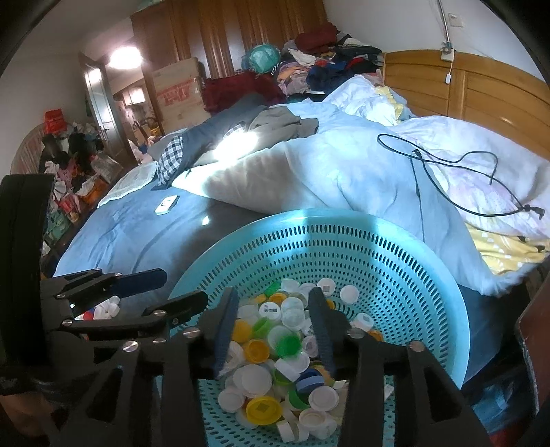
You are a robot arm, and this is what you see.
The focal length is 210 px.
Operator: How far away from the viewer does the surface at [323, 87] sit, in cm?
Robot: Roughly 111.5 centimeters from the viewpoint.
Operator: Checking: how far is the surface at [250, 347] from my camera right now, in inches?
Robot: Roughly 9.0 inches from the viewpoint.
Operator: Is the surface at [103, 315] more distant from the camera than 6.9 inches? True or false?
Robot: True
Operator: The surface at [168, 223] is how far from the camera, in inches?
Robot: Estimated at 22.8 inches.
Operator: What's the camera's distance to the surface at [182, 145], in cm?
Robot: 74.6 centimeters or so.
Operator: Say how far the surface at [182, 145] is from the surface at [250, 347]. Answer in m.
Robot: It's about 0.793 meters.
